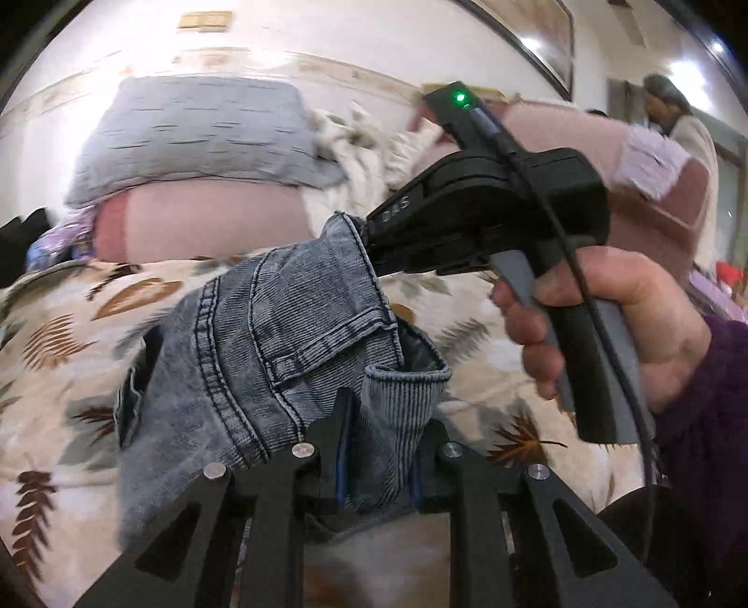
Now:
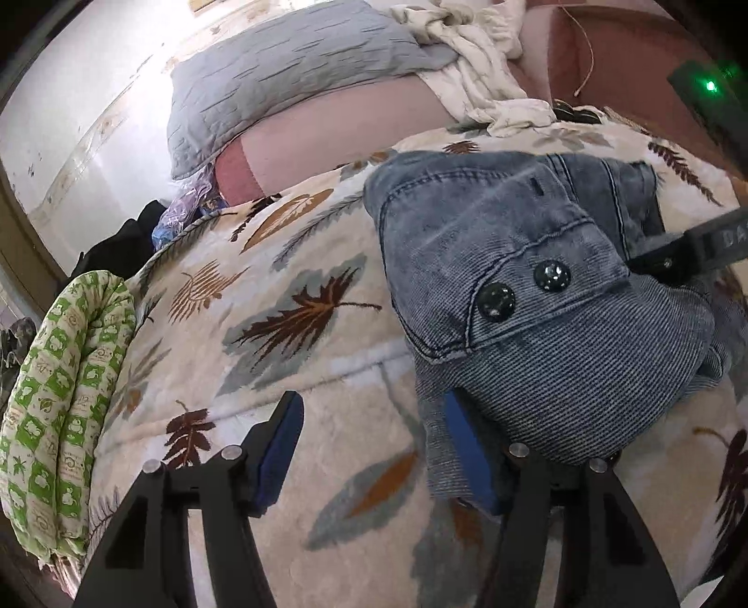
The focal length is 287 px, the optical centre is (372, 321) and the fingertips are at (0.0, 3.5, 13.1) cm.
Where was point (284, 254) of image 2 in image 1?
[124, 342]
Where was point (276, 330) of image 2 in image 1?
[108, 420]
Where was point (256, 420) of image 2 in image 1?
[87, 494]
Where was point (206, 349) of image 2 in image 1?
[51, 412]
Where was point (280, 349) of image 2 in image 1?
[108, 439]
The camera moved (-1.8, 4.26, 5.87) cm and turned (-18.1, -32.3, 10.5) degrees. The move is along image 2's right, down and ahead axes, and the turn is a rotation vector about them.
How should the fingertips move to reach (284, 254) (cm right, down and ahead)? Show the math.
Same point in image 1: (124, 342)
Lens distortion: too large to triangulate
Estimated depth ≈ 32.9 cm
Right of the camera ≈ -10.8 cm
Down from the camera ≈ -8.2 cm
From the fingertips = (right, down, depth) - fingertips = (-10.8, -8.2, 32.9) - (0.0, 3.5, 13.1) = (-10.8, -11.7, 19.8) cm
Between the fingers? no
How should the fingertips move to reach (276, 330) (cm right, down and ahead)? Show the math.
Same point in image 1: (108, 420)
Lens distortion: too large to triangulate
Estimated depth ≈ 23.7 cm
Right of the camera ≈ -8.3 cm
Down from the camera ≈ 0.7 cm
From the fingertips = (right, down, depth) - fingertips = (-8.3, 0.7, 23.7) - (0.0, 3.5, 13.1) = (-8.3, -2.8, 10.6) cm
Between the fingers? no
